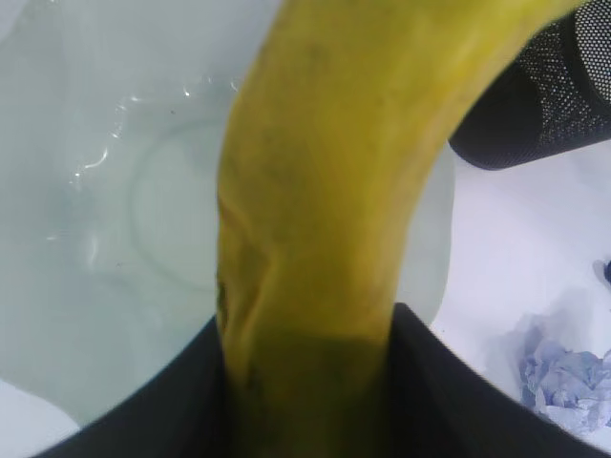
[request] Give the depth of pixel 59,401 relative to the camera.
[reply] 21.3 centimeters.
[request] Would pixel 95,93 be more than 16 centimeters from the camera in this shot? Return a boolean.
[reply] True
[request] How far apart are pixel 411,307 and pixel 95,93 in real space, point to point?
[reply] 20.2 centimeters.
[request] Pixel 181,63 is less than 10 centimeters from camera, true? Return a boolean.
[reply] False
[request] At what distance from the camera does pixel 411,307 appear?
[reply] 28.0 centimeters.
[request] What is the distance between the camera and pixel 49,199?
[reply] 21.7 centimeters.
